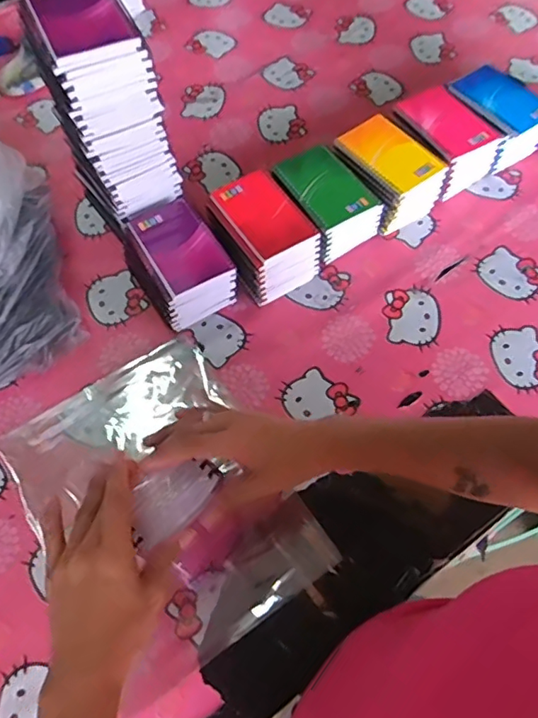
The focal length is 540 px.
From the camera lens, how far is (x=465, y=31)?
101.0 cm

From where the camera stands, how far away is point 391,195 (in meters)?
0.725

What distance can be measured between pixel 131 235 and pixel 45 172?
28.8 centimetres

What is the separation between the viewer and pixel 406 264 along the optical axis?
2.464 ft

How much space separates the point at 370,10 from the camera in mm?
1030

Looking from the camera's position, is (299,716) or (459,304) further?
(459,304)

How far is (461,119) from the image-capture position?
77.9 centimetres

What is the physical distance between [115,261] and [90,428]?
0.245 meters

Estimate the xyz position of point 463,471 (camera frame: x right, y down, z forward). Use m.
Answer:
(0.165, 0.095, 0.461)

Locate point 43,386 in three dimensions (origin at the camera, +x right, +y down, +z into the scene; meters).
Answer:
(-0.278, 0.035, 0.672)

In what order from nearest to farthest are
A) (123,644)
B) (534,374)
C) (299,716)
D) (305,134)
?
(123,644), (299,716), (534,374), (305,134)

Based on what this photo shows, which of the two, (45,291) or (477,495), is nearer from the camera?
(477,495)

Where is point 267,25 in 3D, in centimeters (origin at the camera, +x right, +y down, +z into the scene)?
(-0.3, -63.5, 103.4)

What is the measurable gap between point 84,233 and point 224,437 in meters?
0.468

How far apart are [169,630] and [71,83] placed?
542mm

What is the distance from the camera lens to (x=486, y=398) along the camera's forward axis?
65.6cm

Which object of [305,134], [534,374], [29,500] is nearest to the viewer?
[29,500]

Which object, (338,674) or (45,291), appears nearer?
(338,674)

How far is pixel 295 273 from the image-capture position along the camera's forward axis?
71.1cm

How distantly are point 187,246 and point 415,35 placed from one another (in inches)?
26.39

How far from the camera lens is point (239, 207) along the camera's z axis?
690mm

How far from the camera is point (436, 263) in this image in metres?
0.748

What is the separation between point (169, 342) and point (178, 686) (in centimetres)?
38.2
